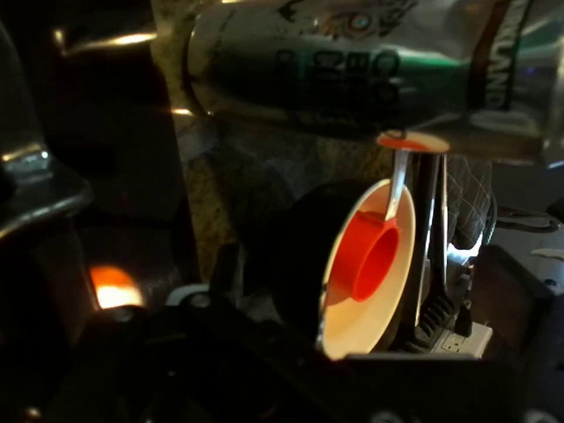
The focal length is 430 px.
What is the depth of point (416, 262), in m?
0.42
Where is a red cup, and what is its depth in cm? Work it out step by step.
Location: (367, 251)
Edges: (349, 295), (382, 214)
Span in the image = sqrt((382 - 349)^2 + (295 - 214)^2) = 87 px
True span: about 5.1 cm
Depth = focal length * true span / span in the image = 430 * 5.1 / 87 = 25.2 cm
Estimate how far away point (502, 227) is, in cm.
228.0
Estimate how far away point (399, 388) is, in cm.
8.6
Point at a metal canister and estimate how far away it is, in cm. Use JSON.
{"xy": [472, 77], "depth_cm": 11.8}
